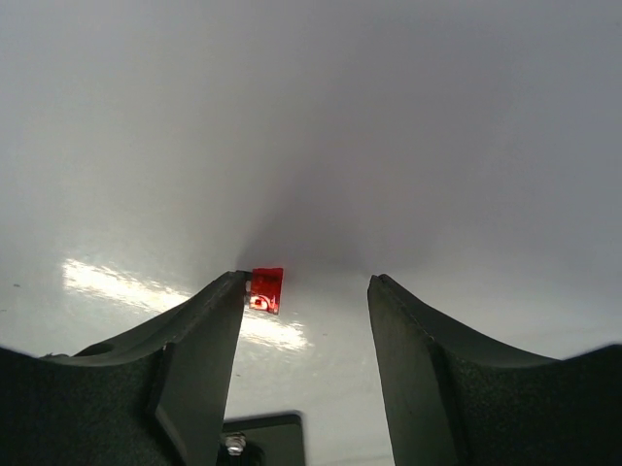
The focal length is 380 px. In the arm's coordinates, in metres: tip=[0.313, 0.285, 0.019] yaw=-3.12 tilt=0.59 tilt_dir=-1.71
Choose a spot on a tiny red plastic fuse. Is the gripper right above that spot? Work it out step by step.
Tiny red plastic fuse: pixel (266, 282)
Going straight down, the gripper lands at: (298, 276)
Offset right in the picture ~ -0.013 m
Offset up in the picture ~ -0.001 m
Picture right, in the arm's axes = (cos(yaw), sin(yaw)) = (cos(-3.12), sin(-3.12)) = (-1.000, -0.022)
Picture up, in the arm's axes = (-sin(yaw), cos(yaw)) = (0.022, -1.000)
Move = offset right * picture right + offset up * picture up = -0.013 * (-1.000, -0.022) + (-0.001) * (0.022, -1.000) = (0.013, 0.001) m
New position = tip + move = (0.313, 0.285) + (0.013, 0.001) = (0.326, 0.286) m
Length of the move = sqrt(0.013**2 + 0.001**2) = 0.013 m
Lined up (within 0.02 m)? 0.013 < 0.02, so yes
